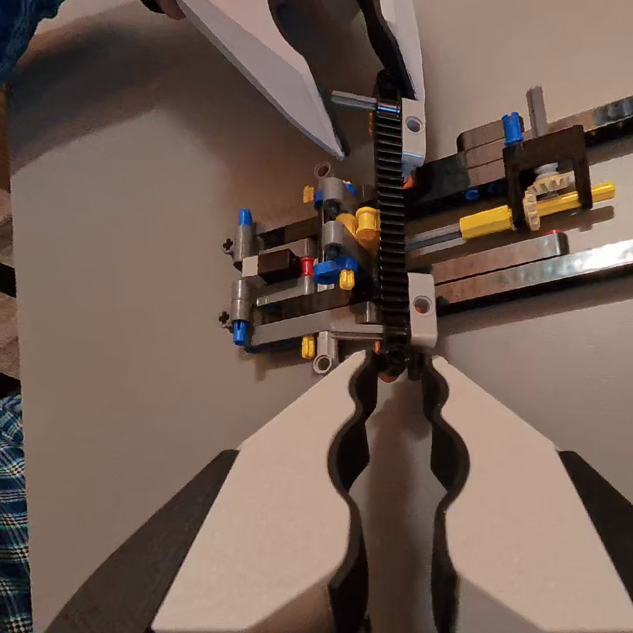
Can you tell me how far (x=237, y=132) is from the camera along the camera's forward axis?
0.253 meters

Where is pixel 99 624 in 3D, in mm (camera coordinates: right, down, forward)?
(-28, 41, 63)

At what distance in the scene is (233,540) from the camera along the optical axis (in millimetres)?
74

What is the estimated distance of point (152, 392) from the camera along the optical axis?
8.72 inches

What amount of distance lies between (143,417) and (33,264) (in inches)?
5.16

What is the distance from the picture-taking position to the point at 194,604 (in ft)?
0.210

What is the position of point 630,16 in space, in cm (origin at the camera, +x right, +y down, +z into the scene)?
(10.7, -10.0, 16.8)

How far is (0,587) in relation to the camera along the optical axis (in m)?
0.220

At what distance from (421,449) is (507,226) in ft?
0.255

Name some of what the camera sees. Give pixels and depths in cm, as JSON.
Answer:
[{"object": "yellow axle connector", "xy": [489, 222], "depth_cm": 15.7}]

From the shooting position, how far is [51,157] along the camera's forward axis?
1.081 ft

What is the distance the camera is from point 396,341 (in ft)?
0.460

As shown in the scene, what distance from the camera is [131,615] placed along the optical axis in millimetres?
64
